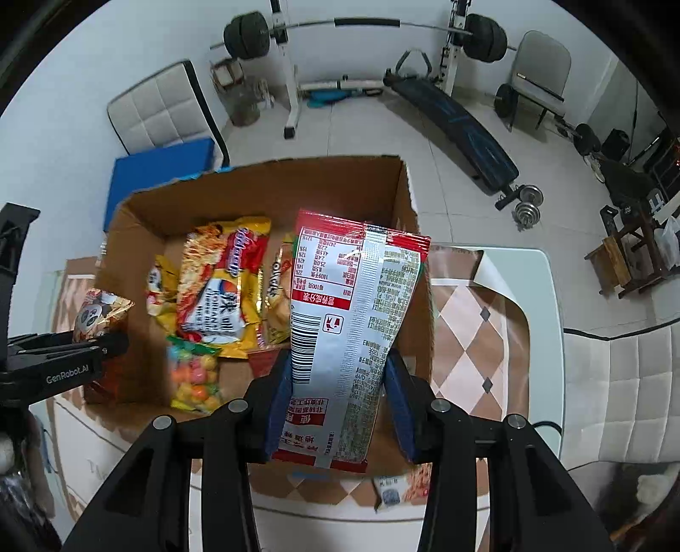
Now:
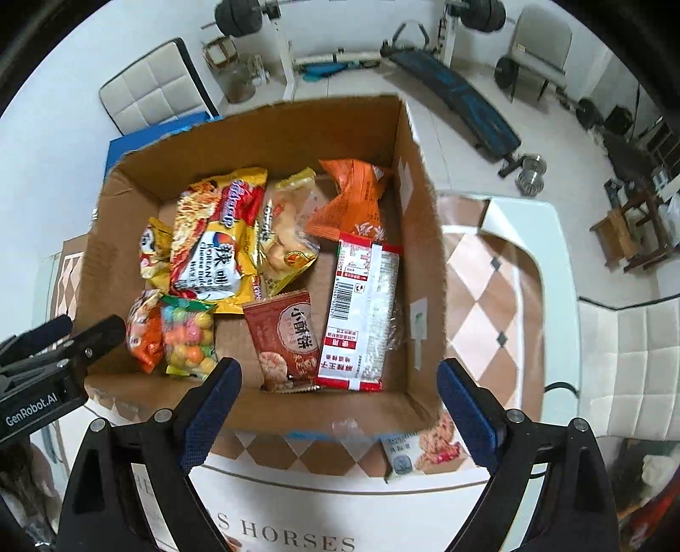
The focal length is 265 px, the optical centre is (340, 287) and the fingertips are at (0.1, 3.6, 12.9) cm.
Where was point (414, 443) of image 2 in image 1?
[402, 479]
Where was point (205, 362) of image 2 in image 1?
[209, 400]
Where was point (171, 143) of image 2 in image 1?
[178, 187]
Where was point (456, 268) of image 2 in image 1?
[446, 320]
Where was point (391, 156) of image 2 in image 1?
[390, 214]
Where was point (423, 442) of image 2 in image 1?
[410, 478]
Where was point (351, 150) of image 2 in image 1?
[352, 205]
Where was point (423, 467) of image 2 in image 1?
[411, 499]
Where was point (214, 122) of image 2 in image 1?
[222, 172]
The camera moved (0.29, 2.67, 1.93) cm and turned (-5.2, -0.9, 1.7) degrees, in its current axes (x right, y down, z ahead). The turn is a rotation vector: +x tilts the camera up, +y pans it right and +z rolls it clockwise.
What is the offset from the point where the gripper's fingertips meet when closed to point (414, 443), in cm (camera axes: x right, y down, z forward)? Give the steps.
Match in image 1: (402, 479)
Lens distortion: too large to triangulate
Depth ≈ 21.1 cm
Right of the camera ≈ 7.0 cm
Down from the camera ≈ 14.7 cm
Offset = (right, down, depth) − fingertips = (7.0, 14.7, 21.1) − (0.1, 3.6, 12.9) = (6.9, 11.1, 8.2) cm
Is that point where the fingertips would close? no
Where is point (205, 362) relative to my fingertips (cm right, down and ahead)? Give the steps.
Match in image 1: (209, 400)
Lens distortion: too large to triangulate
Depth ≈ 22.6 cm
Right of the camera ≈ -13.1 cm
Down from the camera ≈ 7.3 cm
Offset = (right, down, depth) − fingertips = (-13.1, 7.3, 22.6) − (0.1, 3.6, 12.9) = (-13.2, 3.7, 9.7) cm
Is that point where the fingertips would close? no
